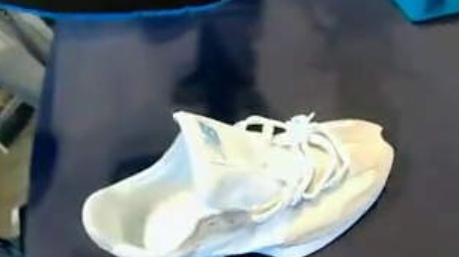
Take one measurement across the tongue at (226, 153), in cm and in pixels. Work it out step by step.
Physical size ≈ 6.0 cm
Opposite edges: (218, 122), (242, 209)
Size in the image = √((242 − 218)² + (209 − 122)²) = 90 px
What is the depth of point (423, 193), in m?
0.259
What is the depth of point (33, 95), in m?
1.154
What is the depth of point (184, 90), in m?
0.425
